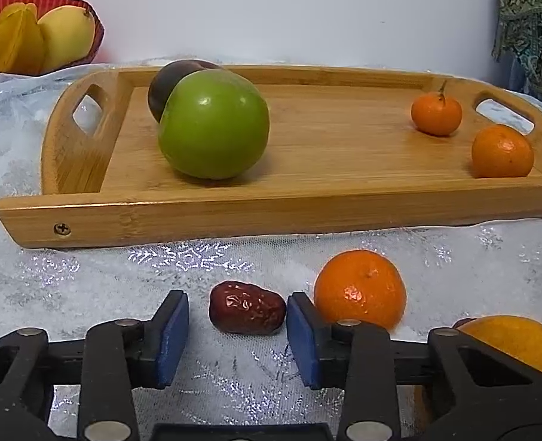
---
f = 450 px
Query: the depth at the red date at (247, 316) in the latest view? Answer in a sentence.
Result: I'd say 15.3 cm.
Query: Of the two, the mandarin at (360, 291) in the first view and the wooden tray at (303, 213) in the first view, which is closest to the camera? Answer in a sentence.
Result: That's the mandarin.
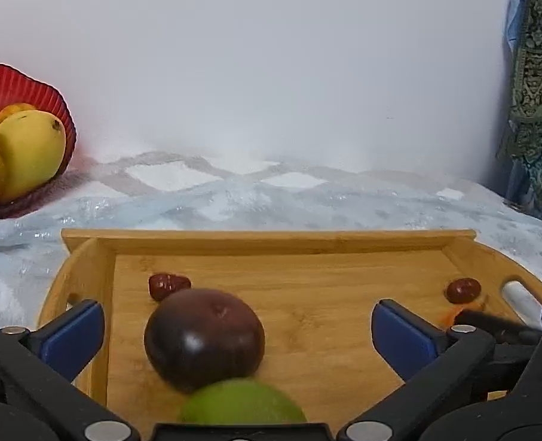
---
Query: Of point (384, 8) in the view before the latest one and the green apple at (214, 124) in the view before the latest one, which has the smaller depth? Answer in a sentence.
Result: The closer one is the green apple at (214, 124) in the view before the latest one.
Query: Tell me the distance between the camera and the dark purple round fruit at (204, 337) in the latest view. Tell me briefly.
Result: Roughly 21.7 cm.
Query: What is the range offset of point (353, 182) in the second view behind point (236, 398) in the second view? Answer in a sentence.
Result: Point (353, 182) in the second view sits 43.6 cm further back.
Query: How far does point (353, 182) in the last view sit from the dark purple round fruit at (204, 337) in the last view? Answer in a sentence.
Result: My estimate is 43.0 cm.
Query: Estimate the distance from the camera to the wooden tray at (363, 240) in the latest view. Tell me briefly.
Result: Roughly 38.5 cm from the viewpoint.
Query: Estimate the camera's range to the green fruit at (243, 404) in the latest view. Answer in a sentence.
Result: The green fruit at (243, 404) in the latest view sits about 16.8 cm away.
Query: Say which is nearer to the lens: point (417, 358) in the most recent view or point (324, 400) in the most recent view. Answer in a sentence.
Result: Point (417, 358) in the most recent view is in front.
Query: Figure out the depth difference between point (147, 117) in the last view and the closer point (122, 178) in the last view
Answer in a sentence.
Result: Point (147, 117) in the last view is 9.2 cm farther back.
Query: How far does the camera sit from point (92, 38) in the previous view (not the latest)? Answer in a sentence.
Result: The camera is 47.2 cm from point (92, 38) in the previous view (not the latest).
